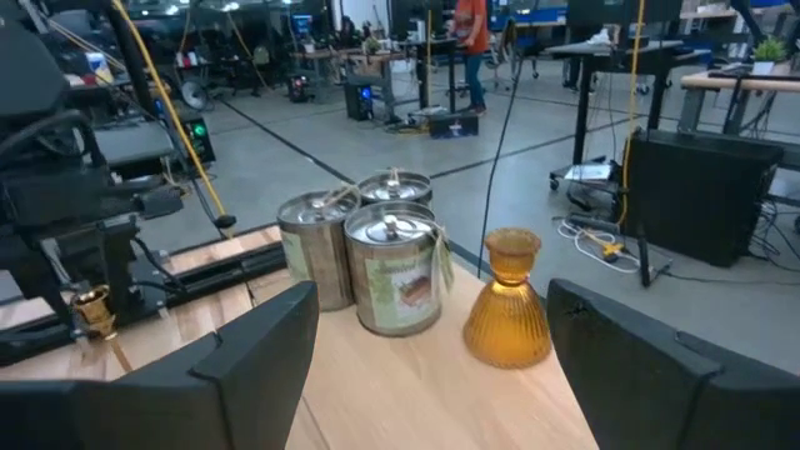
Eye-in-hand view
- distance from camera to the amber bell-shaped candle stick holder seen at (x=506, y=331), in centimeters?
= 30.1
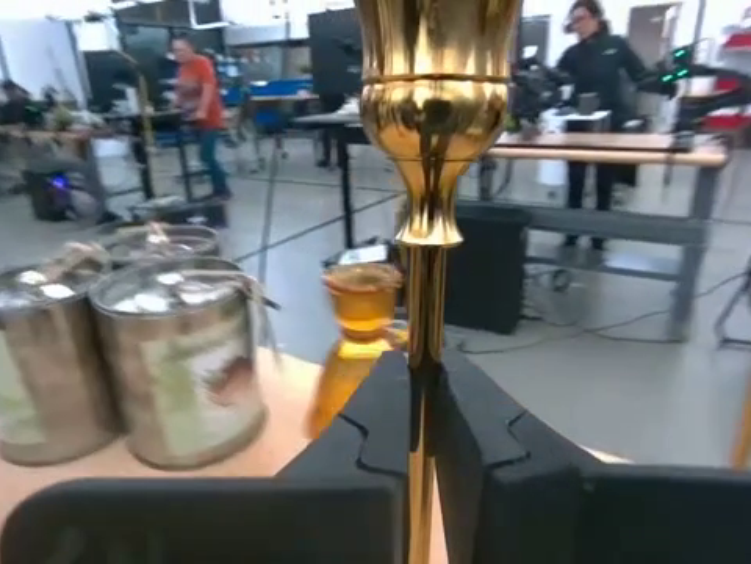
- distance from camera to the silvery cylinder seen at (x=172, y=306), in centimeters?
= 23.6
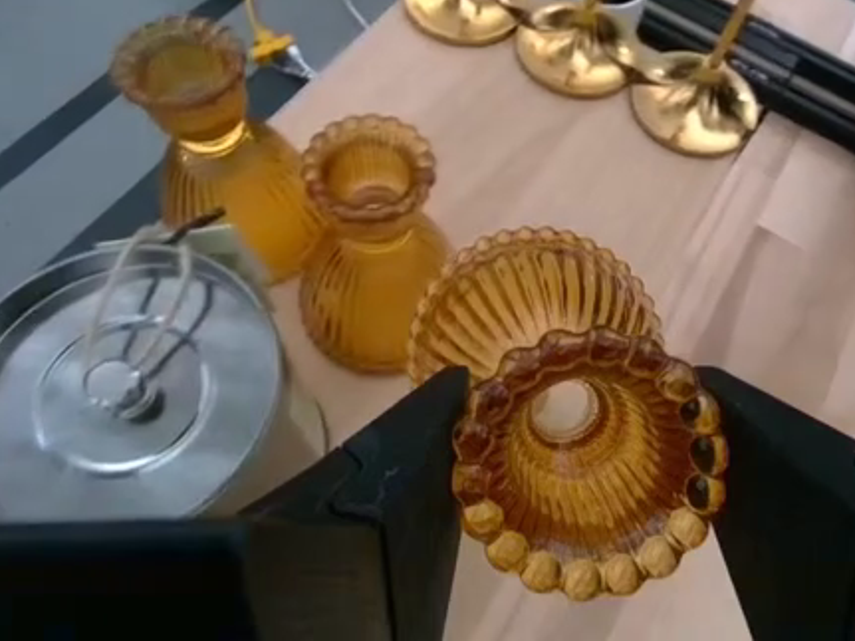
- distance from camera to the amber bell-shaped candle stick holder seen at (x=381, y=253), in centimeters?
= 22.0
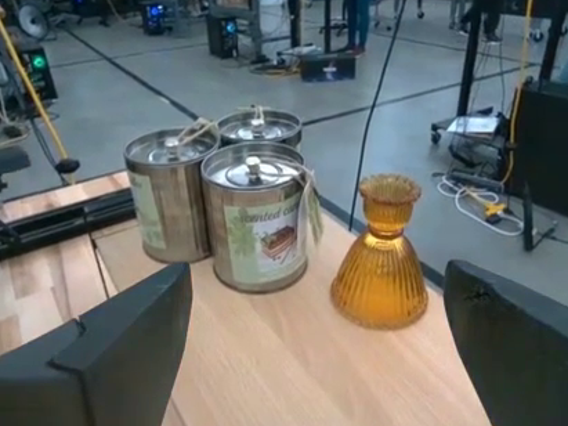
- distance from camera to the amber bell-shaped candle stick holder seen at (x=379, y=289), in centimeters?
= 30.1
